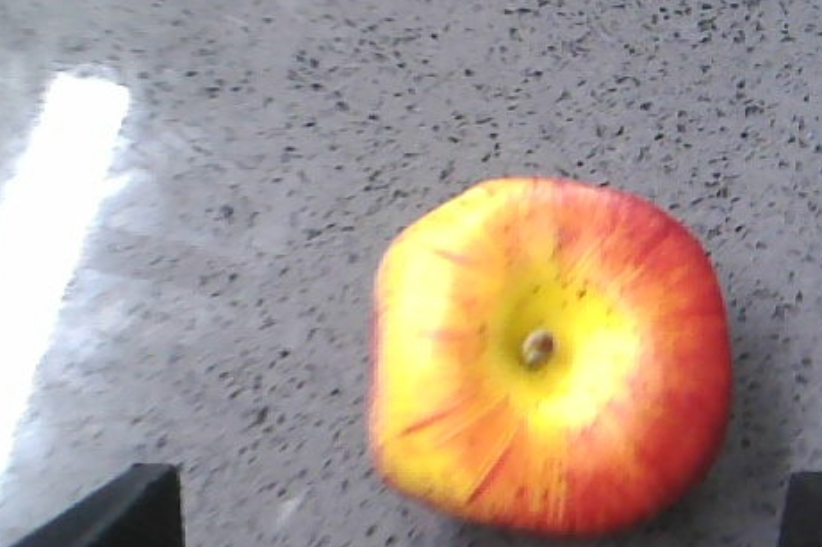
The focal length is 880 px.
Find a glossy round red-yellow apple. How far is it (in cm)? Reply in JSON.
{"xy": [551, 380], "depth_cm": 15.1}
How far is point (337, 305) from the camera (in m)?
0.21
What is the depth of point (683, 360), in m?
0.15
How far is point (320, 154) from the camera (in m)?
0.22
